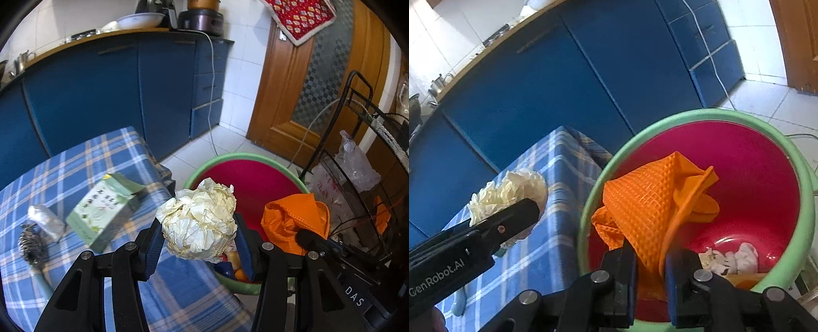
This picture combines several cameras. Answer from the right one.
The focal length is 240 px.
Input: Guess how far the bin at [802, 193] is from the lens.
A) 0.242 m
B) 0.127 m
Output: B) 0.127 m
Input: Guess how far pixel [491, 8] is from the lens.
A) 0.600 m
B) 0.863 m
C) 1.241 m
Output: B) 0.863 m
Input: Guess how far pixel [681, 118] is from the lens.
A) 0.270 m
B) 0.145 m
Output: A) 0.270 m
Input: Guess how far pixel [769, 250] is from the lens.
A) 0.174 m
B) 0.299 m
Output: B) 0.299 m
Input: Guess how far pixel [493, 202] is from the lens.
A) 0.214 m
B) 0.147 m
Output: B) 0.147 m
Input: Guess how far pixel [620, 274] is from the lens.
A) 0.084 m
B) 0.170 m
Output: A) 0.084 m
